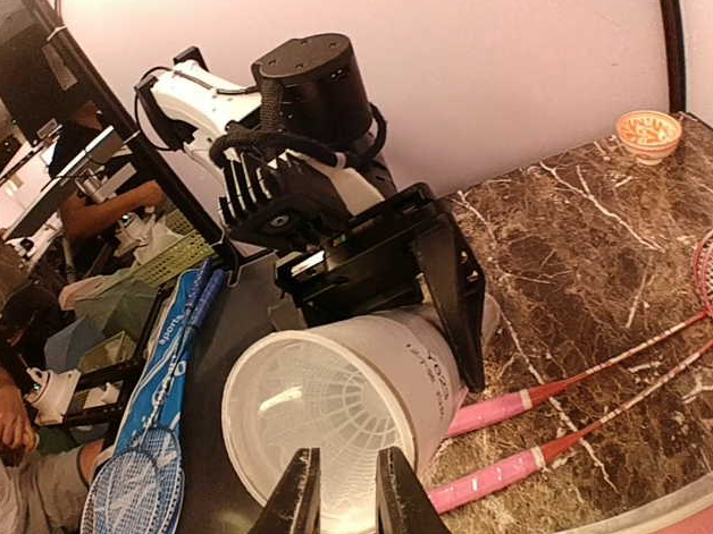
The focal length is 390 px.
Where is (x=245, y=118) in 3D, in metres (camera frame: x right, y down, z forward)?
(-0.094, -0.127, 0.307)

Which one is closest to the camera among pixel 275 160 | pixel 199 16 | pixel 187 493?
pixel 275 160

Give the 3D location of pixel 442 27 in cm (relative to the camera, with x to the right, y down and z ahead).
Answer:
(13.8, -37.9, 52.9)

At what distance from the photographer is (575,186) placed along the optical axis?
0.552 meters

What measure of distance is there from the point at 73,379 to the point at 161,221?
0.475m

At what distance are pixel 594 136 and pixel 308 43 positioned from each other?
2.245 feet

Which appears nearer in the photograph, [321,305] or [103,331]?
[321,305]

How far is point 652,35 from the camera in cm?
50.3

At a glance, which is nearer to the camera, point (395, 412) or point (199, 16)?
point (395, 412)

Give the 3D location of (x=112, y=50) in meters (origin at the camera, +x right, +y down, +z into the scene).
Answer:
(-0.420, -0.377, 0.511)

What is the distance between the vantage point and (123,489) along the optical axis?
0.486 m

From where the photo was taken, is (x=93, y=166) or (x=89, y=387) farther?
(x=89, y=387)

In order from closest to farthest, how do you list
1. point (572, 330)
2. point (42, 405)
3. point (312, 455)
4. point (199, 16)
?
point (312, 455) < point (572, 330) < point (199, 16) < point (42, 405)

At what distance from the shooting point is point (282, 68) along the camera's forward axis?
0.647 feet

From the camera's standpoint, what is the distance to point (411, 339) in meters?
0.135

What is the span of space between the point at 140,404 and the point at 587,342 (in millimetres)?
717

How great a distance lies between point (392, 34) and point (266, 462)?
1.990 ft

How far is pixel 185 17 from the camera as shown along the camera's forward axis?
0.494 metres

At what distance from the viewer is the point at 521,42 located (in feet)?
1.770

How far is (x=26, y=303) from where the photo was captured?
2003 mm

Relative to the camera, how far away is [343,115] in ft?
0.701

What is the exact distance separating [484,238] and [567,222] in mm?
130

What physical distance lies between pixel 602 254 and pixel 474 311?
37.4 cm
